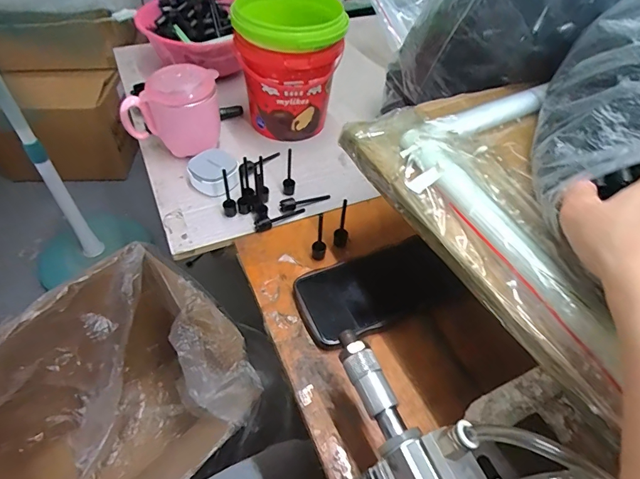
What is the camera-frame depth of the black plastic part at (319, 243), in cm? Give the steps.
Edge pixels: (319, 214), (319, 261)
Physical size across the line of sight ≈ 4.7 cm
Size in pixels = 261 - 214 = 47 px
Focal length ≈ 400 px
Distance = focal length * physical size / size in pixels = 400 * 4.7 / 47 = 40.0 cm
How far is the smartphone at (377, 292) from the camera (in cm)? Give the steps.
Edge pixels: (303, 319), (442, 260)
Physical size across the line of sight ≈ 14.9 cm
Size in pixels = sqrt((442 - 303)^2 + (319 - 260)^2) = 151 px
Distance = focal length * physical size / size in pixels = 400 * 14.9 / 151 = 39.5 cm
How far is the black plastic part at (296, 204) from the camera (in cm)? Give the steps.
Edge pixels: (280, 207), (329, 194)
Physical size across the line of sight ≈ 6.0 cm
Size in pixels = sqrt((329 - 280)^2 + (207 - 194)^2) = 51 px
Distance = focal length * physical size / size in pixels = 400 * 6.0 / 51 = 47.1 cm
